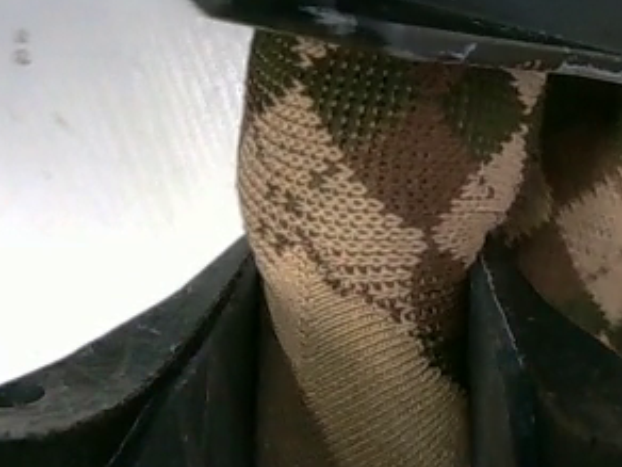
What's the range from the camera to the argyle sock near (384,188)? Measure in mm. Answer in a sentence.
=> From where the picture was taken, the argyle sock near (384,188) is about 107 mm away.
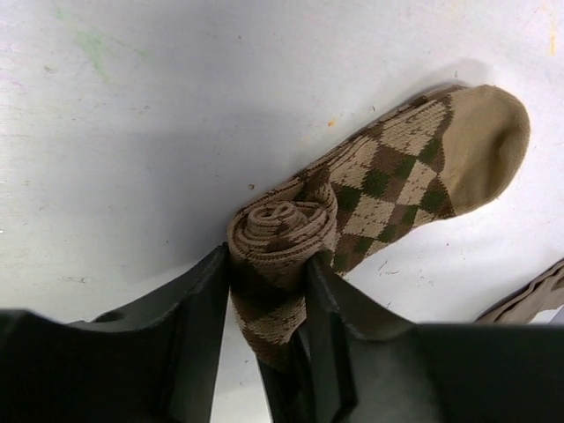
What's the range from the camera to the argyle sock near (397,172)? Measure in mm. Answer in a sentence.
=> From where the picture was taken, the argyle sock near (397,172) is about 165 mm away.
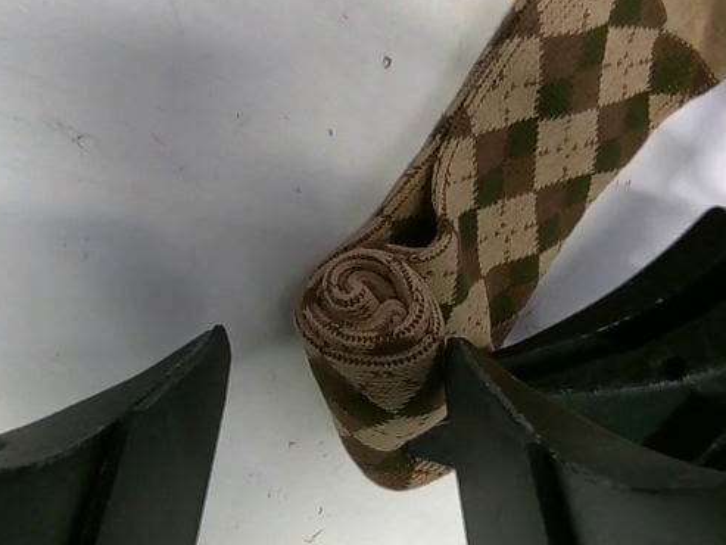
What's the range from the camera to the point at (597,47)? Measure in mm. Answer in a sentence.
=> From where the picture was taken, the point at (597,47) is about 172 mm away.
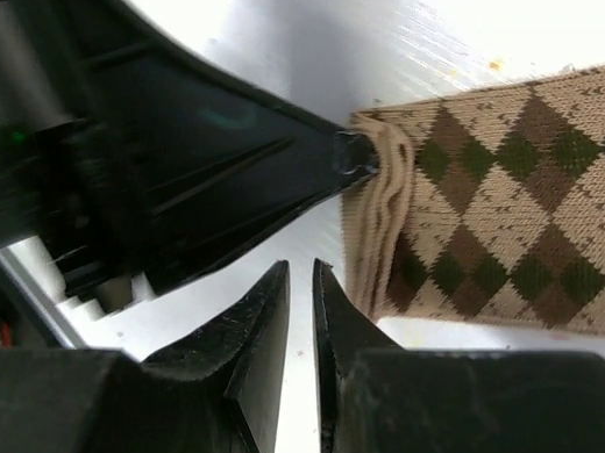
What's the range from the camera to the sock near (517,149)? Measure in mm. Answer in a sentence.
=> From where the picture was taken, the sock near (517,149) is about 134 mm away.
